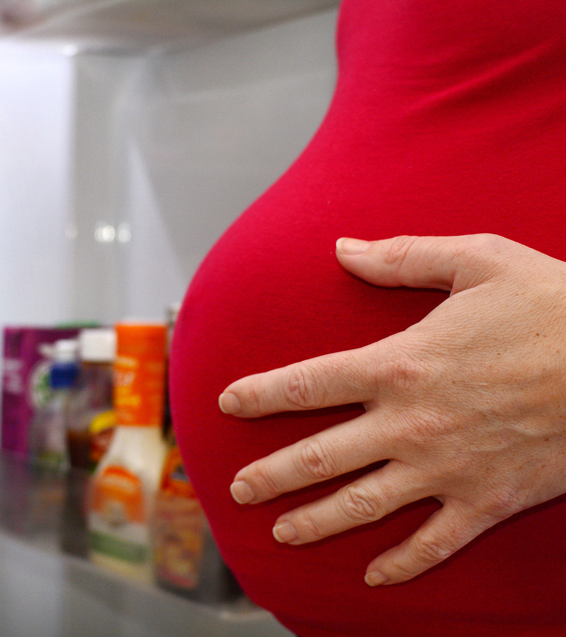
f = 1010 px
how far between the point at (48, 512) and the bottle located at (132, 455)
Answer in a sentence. It's about 14.3 cm.
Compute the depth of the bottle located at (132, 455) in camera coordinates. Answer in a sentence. The camera is 83.0 cm from the bottle located at (132, 455).
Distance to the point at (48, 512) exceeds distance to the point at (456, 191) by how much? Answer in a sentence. The point at (48, 512) is farther by 39.9 cm.
